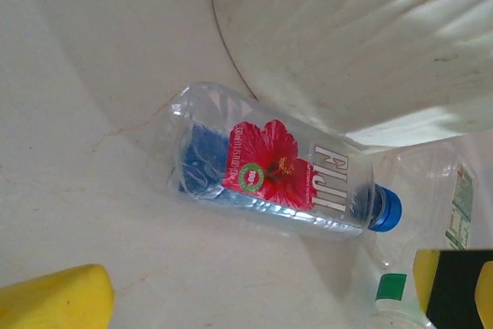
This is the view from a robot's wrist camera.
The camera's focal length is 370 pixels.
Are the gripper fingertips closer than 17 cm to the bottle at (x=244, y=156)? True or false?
True.

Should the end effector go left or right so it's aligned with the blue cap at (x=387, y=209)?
Right.

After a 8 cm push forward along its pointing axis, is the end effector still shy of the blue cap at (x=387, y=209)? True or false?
True.

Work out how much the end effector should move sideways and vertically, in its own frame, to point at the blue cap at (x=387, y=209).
Right: 6.3 cm, then down: 6.9 cm.

